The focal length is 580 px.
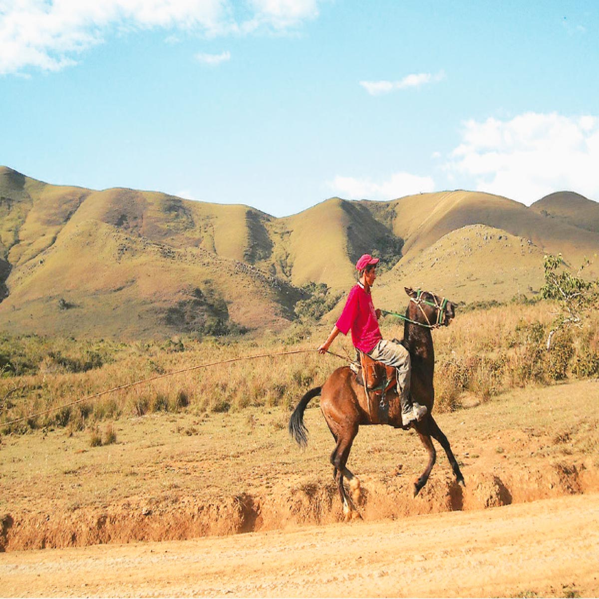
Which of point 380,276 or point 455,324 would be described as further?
point 380,276

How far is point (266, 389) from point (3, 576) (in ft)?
41.5

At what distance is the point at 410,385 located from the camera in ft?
25.9

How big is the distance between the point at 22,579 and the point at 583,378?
564 inches

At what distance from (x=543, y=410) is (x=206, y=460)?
7256 millimetres

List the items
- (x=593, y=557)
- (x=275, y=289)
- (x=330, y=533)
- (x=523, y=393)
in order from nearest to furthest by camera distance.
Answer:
(x=593, y=557) < (x=330, y=533) < (x=523, y=393) < (x=275, y=289)

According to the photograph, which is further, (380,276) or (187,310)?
(380,276)

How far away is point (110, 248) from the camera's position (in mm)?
76875

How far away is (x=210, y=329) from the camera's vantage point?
58438mm

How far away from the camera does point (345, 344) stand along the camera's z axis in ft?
85.2

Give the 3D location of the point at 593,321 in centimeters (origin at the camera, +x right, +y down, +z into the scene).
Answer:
(1015, 75, 2011)

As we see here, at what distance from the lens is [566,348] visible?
16.8m

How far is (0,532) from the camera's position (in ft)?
26.3

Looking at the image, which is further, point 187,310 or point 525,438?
point 187,310

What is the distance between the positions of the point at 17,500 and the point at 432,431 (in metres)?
6.33

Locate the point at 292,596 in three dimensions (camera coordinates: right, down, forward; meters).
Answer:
(-0.06, 2.59, 5.09)

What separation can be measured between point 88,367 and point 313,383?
16062 millimetres

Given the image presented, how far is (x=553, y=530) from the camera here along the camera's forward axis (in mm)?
6262

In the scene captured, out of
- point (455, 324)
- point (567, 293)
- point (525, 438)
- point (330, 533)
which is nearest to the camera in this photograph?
point (330, 533)

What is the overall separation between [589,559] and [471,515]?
220 cm

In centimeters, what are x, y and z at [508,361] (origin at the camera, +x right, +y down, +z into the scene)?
(605, 178, 1684)

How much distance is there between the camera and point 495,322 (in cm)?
2430

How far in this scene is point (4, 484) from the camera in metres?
9.96
